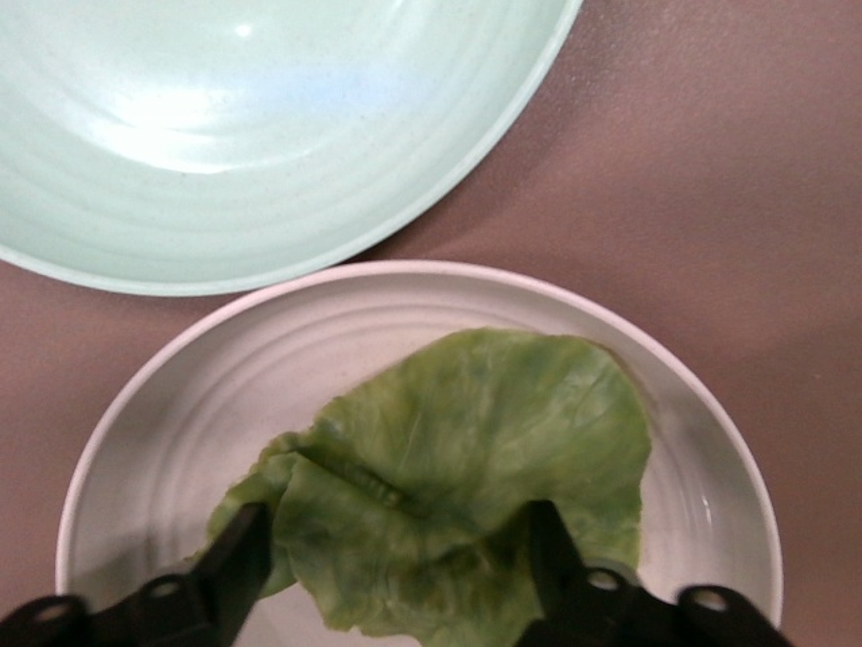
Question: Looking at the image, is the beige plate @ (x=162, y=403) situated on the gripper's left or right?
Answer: left

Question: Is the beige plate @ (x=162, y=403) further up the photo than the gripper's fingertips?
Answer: yes

